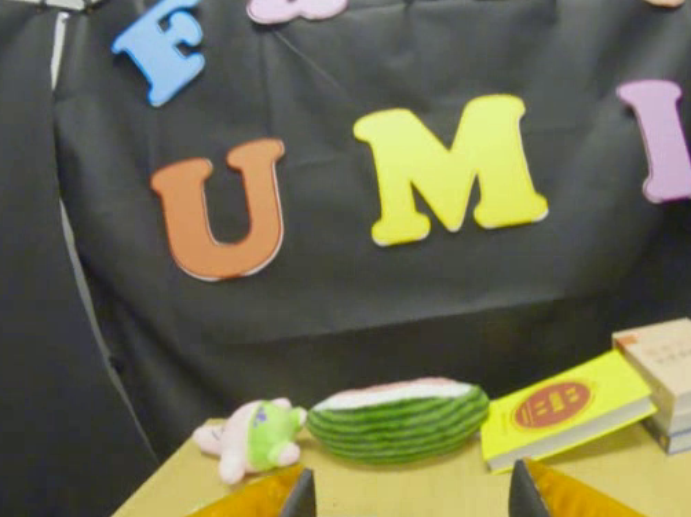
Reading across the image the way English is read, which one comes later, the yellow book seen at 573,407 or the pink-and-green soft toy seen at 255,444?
the yellow book
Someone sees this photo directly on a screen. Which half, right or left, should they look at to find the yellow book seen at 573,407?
right
